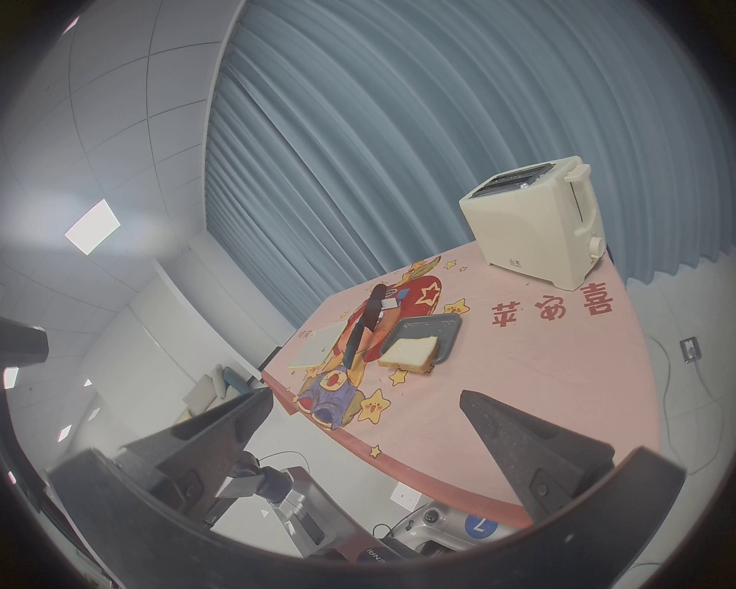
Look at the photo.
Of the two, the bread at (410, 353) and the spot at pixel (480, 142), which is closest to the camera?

bread at (410, 353)

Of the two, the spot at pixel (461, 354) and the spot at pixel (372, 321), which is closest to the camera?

spot at pixel (461, 354)

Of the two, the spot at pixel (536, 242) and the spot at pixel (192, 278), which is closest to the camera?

spot at pixel (536, 242)

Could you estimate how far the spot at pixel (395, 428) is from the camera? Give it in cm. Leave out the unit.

25.1

